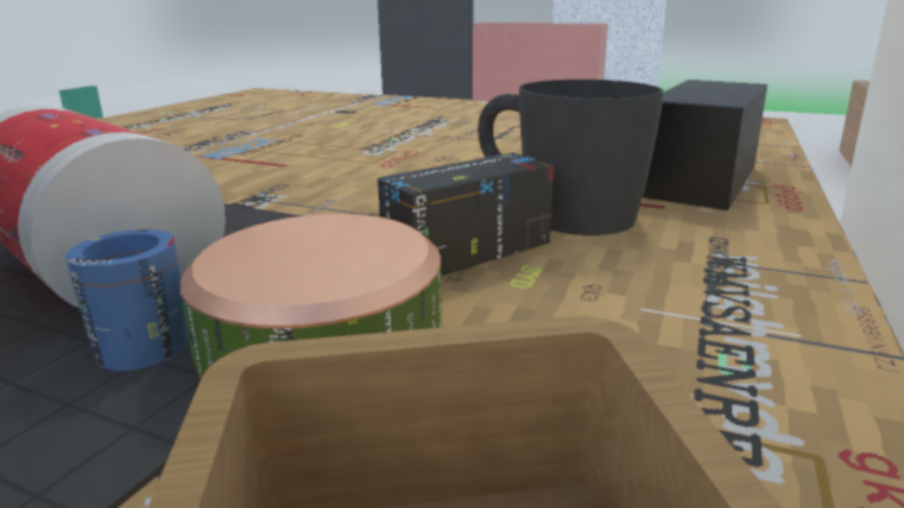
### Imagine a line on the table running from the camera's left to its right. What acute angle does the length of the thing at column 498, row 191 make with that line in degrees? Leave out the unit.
34

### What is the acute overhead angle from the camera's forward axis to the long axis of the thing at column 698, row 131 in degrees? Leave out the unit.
33

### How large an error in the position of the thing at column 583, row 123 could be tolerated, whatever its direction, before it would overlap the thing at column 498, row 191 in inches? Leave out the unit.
0.4

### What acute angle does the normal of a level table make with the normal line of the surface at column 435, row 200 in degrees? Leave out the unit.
90

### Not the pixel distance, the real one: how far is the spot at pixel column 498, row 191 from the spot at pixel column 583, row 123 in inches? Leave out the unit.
2.3

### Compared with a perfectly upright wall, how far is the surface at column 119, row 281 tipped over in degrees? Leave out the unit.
1

